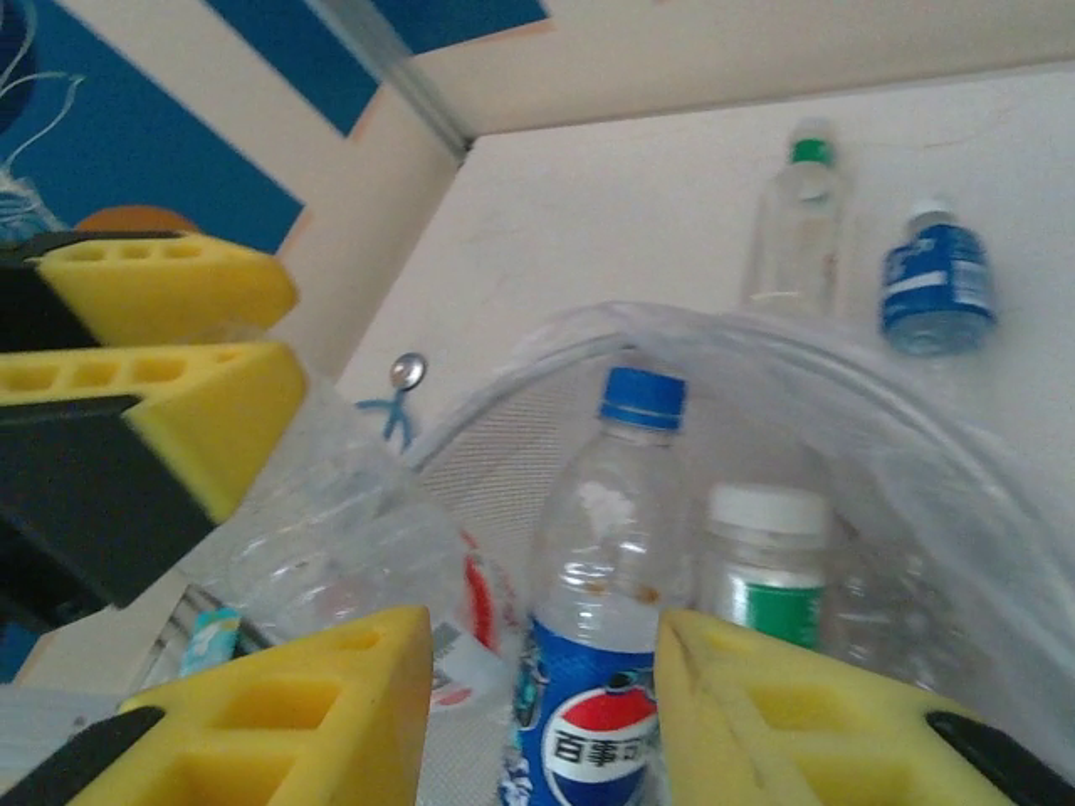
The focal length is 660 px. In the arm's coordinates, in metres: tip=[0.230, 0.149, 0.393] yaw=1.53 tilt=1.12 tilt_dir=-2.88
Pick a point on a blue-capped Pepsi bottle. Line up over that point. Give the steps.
Blue-capped Pepsi bottle: at (613, 554)
Where the gripper would land: (895, 777)
Error right in the image ≈ -0.045 m
Error up in the image ≈ 0.058 m
Image right, in the arm's axes = (cos(yaw), sin(yaw)) = (cos(1.53), sin(1.53)) = (0.041, 0.999)
Image up, in the arm's axes = (-sin(yaw), cos(yaw)) = (-0.999, 0.041)
Move = error right × image right + error up × image up = -0.045 × (0.041, 0.999) + 0.058 × (-0.999, 0.041) = (-0.060, -0.043) m
Goal = tip + move = (0.230, 0.149) + (-0.060, -0.043) = (0.170, 0.106) m
Distance to move = √((-0.060)² + (-0.043)²) = 0.074 m
Lined up before moving (within 0.02 m)? 0.074 ≥ 0.02, so no
